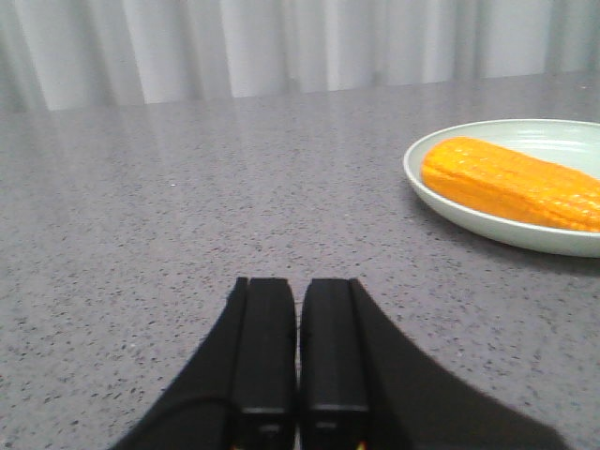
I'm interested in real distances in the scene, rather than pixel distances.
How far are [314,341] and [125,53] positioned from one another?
70.8cm

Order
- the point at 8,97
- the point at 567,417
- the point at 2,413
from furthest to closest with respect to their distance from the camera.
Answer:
the point at 8,97 > the point at 2,413 > the point at 567,417

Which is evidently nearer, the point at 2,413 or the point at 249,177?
the point at 2,413

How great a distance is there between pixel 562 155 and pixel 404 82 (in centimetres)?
37.3

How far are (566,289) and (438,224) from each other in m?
0.088

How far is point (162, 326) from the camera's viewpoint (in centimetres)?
23.7

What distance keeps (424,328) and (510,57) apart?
599 mm

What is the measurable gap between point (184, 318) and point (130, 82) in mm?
573

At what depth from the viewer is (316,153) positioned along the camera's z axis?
454 mm

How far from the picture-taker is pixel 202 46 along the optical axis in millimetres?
697

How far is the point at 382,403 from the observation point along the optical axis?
7.0 cm

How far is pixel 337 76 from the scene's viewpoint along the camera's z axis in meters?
0.694

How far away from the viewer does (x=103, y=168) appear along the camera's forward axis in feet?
1.536

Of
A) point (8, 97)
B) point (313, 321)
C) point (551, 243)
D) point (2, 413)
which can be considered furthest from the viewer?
point (8, 97)

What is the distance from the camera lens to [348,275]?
26.5 cm

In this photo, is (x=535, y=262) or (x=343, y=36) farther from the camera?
(x=343, y=36)

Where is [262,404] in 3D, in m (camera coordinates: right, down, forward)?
(-0.006, 0.032, 0.073)

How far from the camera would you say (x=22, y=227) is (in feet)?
1.179

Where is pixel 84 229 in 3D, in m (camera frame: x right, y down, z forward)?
(-0.162, 0.019, 0.347)

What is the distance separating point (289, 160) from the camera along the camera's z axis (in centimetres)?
44.2

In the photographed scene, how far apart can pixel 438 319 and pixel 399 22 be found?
1.867 feet

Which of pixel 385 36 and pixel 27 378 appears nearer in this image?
pixel 27 378

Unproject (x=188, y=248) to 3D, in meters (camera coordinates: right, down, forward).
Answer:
(-0.074, 0.030, 0.306)
